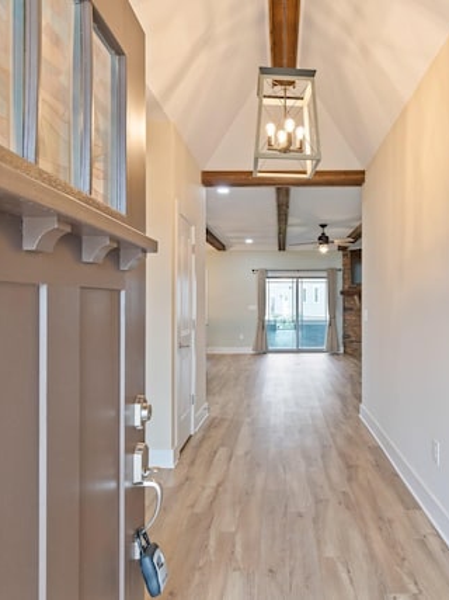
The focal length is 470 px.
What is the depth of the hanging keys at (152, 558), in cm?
112.9
